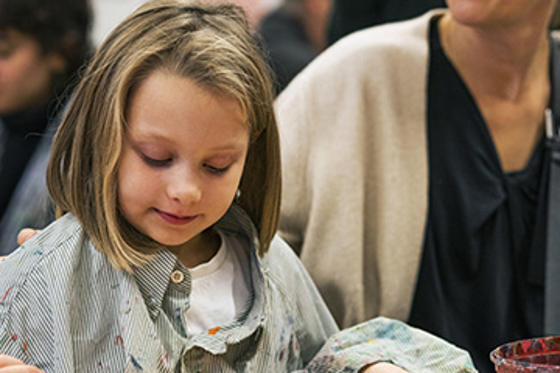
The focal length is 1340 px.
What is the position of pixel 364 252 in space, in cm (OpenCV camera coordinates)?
(14, 11, 226)

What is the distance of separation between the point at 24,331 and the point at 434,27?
1.07m

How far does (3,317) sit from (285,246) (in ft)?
1.55

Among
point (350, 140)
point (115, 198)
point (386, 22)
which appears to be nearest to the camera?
point (115, 198)

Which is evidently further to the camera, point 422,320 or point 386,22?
point 386,22

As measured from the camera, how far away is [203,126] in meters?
1.63

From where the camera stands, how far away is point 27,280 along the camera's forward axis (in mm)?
1603

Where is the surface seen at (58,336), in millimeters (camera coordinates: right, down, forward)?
(-260, 176, 1582)

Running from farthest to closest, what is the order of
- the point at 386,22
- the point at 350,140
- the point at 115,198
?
the point at 386,22
the point at 350,140
the point at 115,198

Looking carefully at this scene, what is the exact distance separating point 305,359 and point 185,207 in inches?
13.8

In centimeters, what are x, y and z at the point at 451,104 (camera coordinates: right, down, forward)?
(30, -14, 231)

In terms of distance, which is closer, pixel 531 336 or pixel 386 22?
pixel 531 336

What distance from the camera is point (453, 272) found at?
7.47 ft

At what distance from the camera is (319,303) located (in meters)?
1.91

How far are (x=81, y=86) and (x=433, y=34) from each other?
0.84 m

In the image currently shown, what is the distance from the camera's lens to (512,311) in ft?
7.50

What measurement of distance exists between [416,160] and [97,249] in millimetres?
785

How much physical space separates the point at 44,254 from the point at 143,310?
139mm

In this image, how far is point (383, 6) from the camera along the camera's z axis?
3.00 metres

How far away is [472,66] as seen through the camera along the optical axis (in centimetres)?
233

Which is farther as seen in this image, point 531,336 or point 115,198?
point 531,336

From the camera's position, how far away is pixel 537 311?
2.29 metres

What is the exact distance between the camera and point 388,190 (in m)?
2.25
